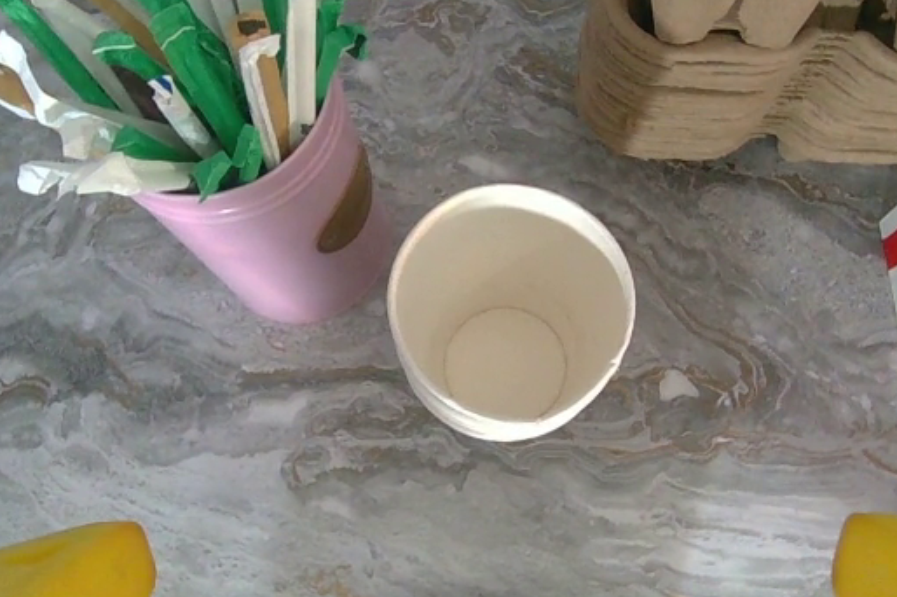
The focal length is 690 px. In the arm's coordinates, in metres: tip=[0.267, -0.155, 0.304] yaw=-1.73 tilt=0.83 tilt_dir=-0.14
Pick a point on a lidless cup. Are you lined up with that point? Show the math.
Lidless cup: pixel (510, 311)
Spot straight below the gripper: (497, 569)
Gap right in the picture ≈ 0.007 m
Gap up in the picture ≈ 0.123 m
Picture right, in the arm's axes = (cos(yaw), sin(yaw)) = (cos(-1.73), sin(-1.73)) = (-0.159, -0.987)
Picture up, in the arm's axes = (-sin(yaw), cos(yaw)) = (0.987, -0.159)
Move = gap right × picture right + gap up × picture up = 0.007 × (-0.159, -0.987) + 0.123 × (0.987, -0.159) = (0.120, -0.026) m
Target = tip + move = (0.267, -0.155) + (0.120, -0.026) = (0.387, -0.181) m
Distance to move = √(0.120² + (-0.026)²) = 0.123 m
Lined up (within 0.02 m)? 0.123 ≥ 0.02, so no
